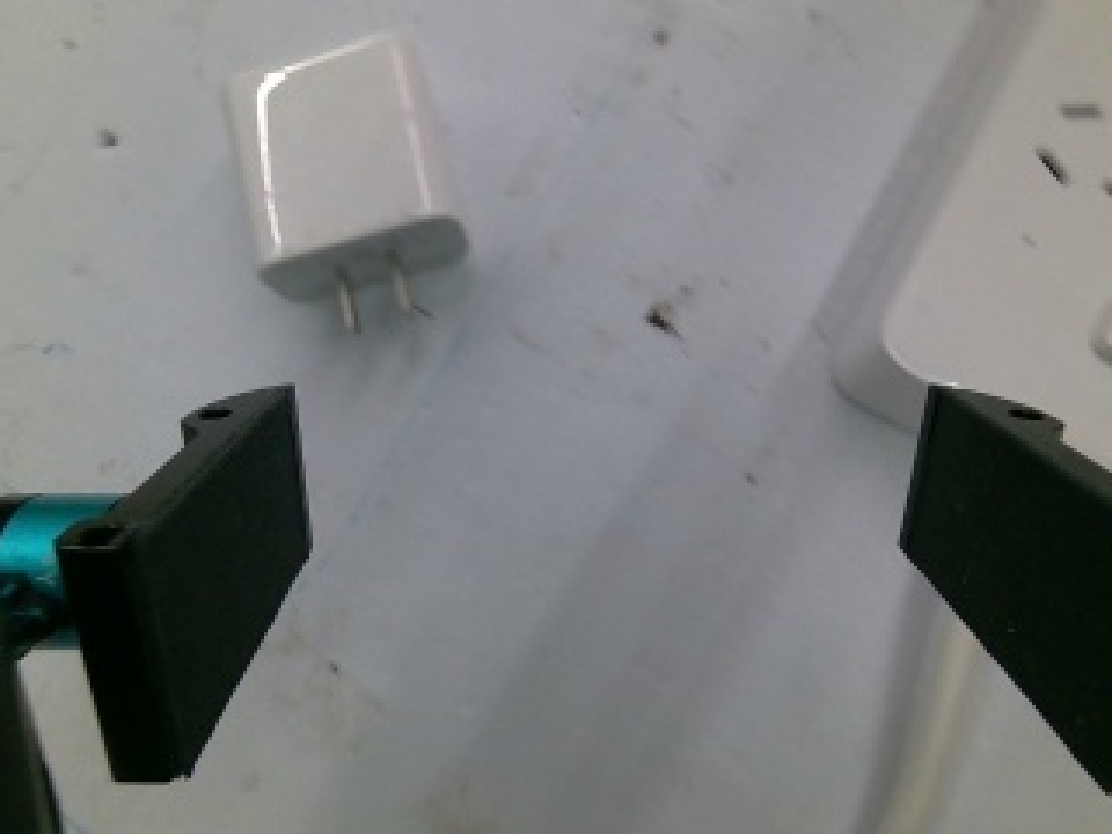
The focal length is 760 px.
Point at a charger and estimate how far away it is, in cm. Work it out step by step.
Position in the image: (342, 168)
Edge pixels: (307, 61), (371, 284)
Apparent size = sqrt((371 - 307)^2 + (284 - 61)^2) = 232 px
Real size ≈ 5.1 cm
Depth = focal length * real size / apparent size = 760 * 5.1 / 232 = 16.7 cm
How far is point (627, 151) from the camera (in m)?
0.189
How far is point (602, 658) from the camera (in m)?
0.168
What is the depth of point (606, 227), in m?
0.186
